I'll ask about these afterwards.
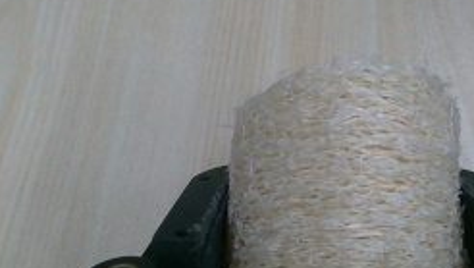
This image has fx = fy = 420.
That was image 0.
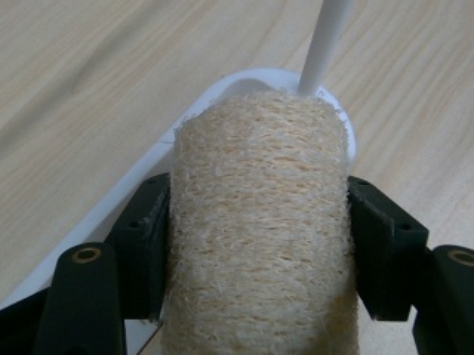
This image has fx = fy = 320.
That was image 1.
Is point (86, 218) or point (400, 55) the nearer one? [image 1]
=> point (86, 218)
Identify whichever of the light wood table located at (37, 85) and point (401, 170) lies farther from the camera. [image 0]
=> the light wood table located at (37, 85)
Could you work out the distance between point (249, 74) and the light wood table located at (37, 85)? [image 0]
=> 6.9 centimetres
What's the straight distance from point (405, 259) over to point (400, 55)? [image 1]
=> 11.9 centimetres
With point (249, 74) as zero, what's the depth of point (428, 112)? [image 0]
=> -7.7 centimetres
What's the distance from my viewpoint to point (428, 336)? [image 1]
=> 6.5 centimetres
